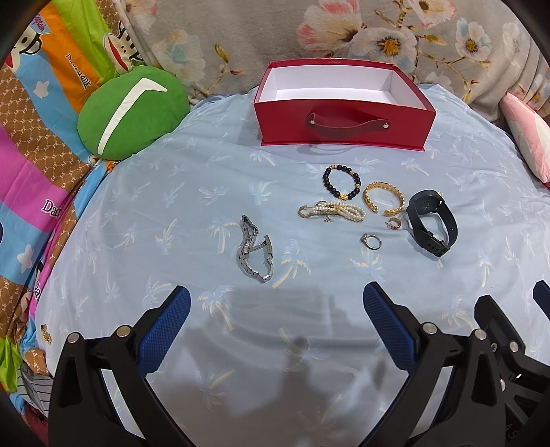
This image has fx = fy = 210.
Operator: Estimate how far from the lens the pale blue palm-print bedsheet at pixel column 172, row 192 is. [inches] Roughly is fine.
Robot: 13 inches from the camera.
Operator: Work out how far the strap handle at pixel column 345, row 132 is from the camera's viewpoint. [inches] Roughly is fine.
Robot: It's 12 inches away.
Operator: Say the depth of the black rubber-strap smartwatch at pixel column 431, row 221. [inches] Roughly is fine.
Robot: About 9 inches.
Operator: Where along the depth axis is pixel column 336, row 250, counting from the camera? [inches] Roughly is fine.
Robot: Depth: 9 inches.
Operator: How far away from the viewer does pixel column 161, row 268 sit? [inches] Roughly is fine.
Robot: Close to 10 inches.
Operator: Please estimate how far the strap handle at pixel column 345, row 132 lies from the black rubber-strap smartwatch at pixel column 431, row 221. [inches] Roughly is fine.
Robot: Straight line: 7 inches.
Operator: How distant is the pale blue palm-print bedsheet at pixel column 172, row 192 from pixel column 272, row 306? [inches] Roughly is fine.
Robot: roughly 10 inches
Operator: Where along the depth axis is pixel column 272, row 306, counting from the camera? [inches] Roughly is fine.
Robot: Pixel column 272, row 306 sits about 8 inches away.
